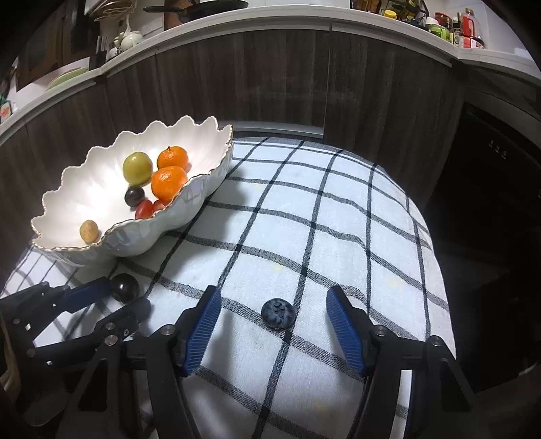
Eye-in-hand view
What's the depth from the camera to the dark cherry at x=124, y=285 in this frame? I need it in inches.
approx. 5.1 in
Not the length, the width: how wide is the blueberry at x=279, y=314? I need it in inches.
approx. 0.9 in
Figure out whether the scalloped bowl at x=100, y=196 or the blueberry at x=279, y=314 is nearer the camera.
the blueberry
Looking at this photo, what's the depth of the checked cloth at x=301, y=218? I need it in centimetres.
approx. 20.4 cm
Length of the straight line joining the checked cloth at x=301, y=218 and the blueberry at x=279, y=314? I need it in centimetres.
approx. 10.6 cm
